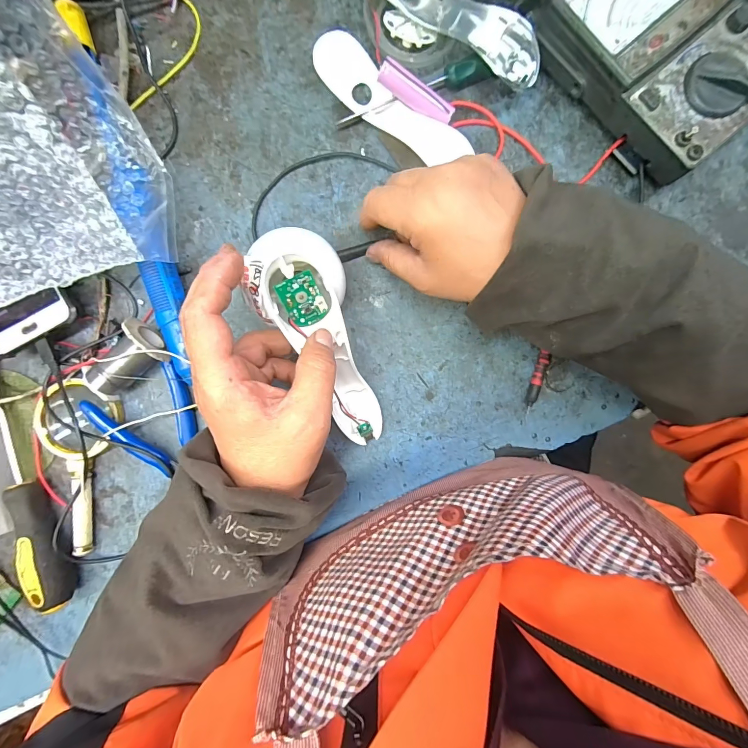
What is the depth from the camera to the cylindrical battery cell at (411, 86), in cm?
29.0
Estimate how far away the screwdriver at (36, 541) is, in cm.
30.8
